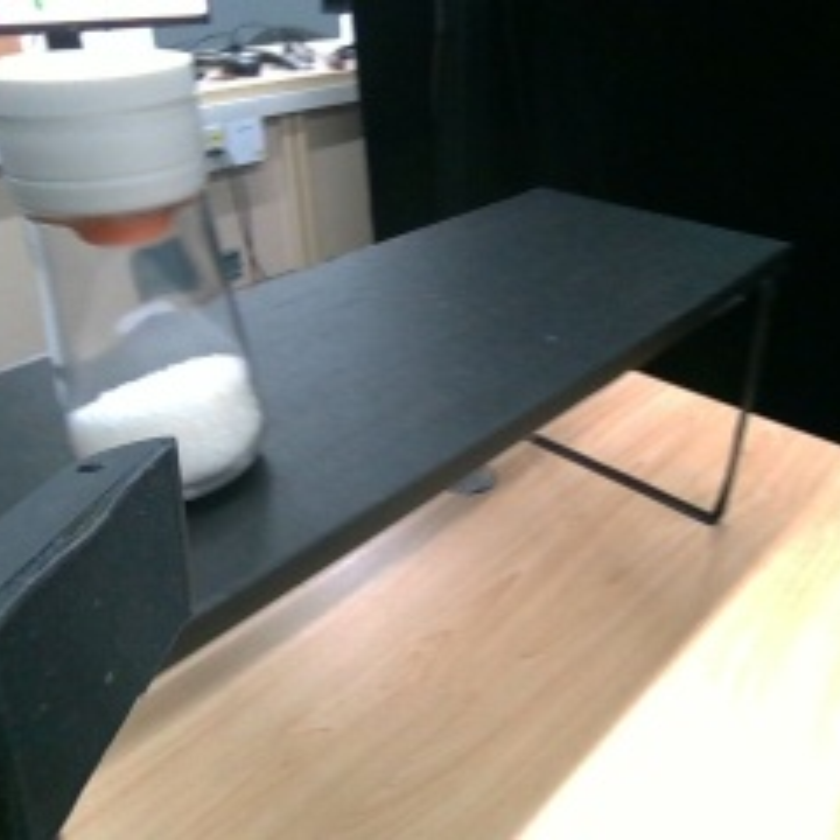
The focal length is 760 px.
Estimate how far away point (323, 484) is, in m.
0.274
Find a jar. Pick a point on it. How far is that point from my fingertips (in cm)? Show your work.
Where the fingertips would meet: at (516, 472), depth ≈ 11.4 cm
Jar: at (92, 113), depth ≈ 20.9 cm
Forward = object depth - fingertip depth = 20.9 - 11.4 = 9.5 cm
Right of the fingertips ≈ -10.9 cm
Down from the fingertips ≈ -9.2 cm
Straight-line distance = sqrt(forward^2 + right^2 + down^2) = sqrt(9.5^2 + (-10.9)^2 + (-9.2)^2) = 17.1 cm
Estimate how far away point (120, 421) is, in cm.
24.7
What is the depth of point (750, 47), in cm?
104.5
